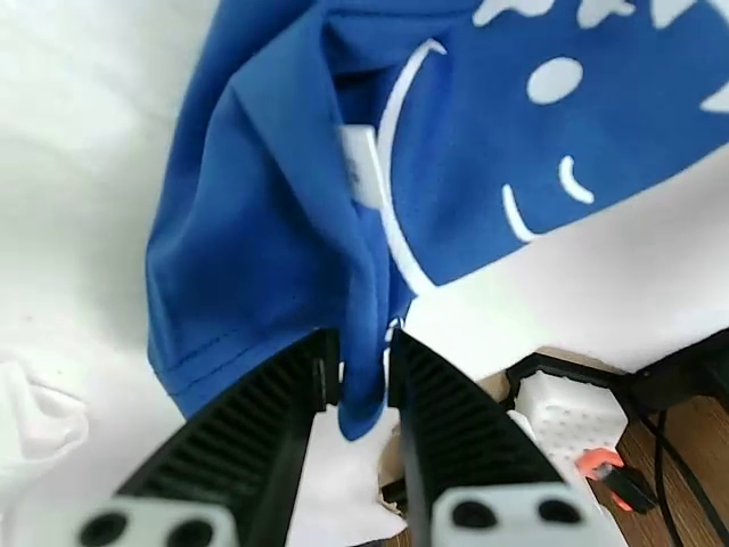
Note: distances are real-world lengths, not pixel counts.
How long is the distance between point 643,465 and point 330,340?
235mm

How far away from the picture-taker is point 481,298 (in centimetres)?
20.1

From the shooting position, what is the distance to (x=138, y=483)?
0.080m

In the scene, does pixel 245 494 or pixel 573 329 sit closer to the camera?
pixel 245 494

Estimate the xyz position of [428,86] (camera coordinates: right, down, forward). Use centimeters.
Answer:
(1.7, -4.9, 13.5)

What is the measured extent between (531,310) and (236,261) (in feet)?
0.397

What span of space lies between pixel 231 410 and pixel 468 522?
50 millimetres

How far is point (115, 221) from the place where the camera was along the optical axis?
6.10 inches

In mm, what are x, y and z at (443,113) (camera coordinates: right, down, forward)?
(22, -44, 142)

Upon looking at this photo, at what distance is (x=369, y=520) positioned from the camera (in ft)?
0.985

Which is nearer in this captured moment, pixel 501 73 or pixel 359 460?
pixel 501 73

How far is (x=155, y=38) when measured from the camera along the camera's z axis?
0.126 meters

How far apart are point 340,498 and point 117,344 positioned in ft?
0.505

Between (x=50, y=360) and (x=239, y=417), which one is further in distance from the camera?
(x=50, y=360)

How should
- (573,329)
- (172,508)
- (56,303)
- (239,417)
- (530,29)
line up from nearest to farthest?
(172,508), (239,417), (530,29), (56,303), (573,329)

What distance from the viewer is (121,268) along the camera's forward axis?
0.543 feet

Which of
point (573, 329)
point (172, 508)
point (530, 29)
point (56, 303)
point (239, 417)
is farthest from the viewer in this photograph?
point (573, 329)

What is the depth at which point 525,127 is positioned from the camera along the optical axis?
148mm

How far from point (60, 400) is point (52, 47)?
0.130 meters

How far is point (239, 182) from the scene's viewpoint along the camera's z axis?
0.463 feet

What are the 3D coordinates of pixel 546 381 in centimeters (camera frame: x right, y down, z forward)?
(8.2, 4.8, 23.1)

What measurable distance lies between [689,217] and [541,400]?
0.313 ft

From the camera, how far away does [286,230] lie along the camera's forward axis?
6.08 inches
